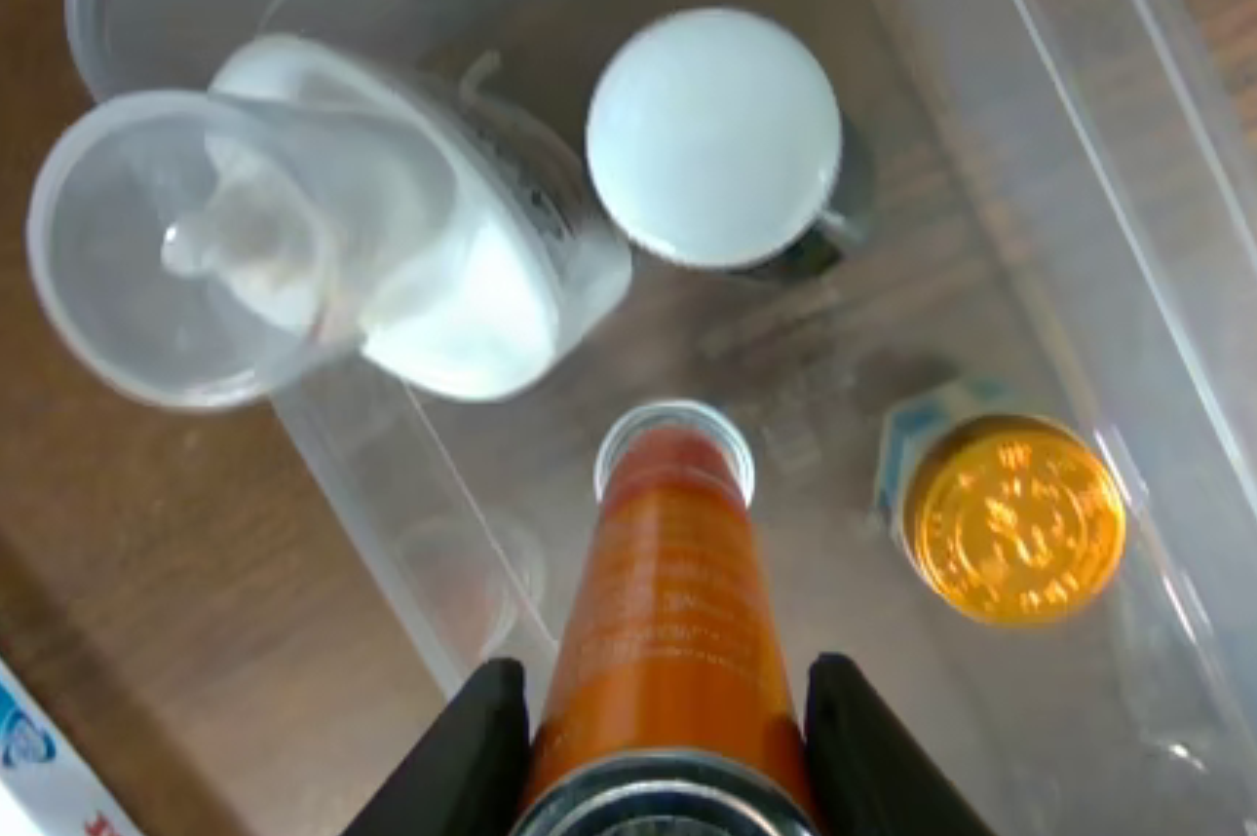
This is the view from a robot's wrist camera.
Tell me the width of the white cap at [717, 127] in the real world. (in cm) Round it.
Around 3 cm
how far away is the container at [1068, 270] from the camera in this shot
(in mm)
Around 223 mm
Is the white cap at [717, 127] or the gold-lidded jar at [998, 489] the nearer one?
The white cap
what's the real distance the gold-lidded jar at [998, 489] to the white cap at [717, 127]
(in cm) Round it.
Around 10 cm
